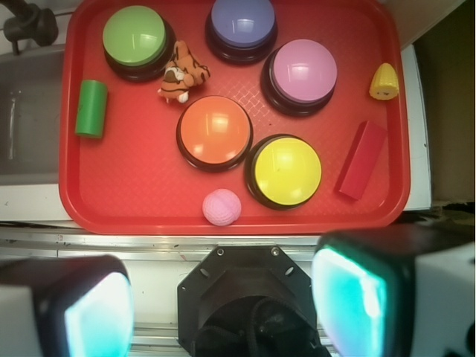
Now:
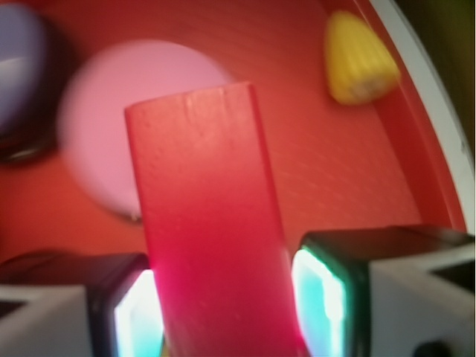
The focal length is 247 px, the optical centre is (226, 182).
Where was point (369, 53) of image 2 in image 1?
[389, 79]
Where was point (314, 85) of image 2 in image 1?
[363, 86]
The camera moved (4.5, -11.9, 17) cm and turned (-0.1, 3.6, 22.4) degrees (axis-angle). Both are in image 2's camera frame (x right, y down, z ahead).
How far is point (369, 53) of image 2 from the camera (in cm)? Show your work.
Same point in image 1: (389, 79)
Lens distortion: too large to triangulate
Depth ~ 11.2 cm
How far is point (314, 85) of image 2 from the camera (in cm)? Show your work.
Same point in image 1: (363, 86)
Lens distortion: too large to triangulate
Depth ~ 13.8 cm
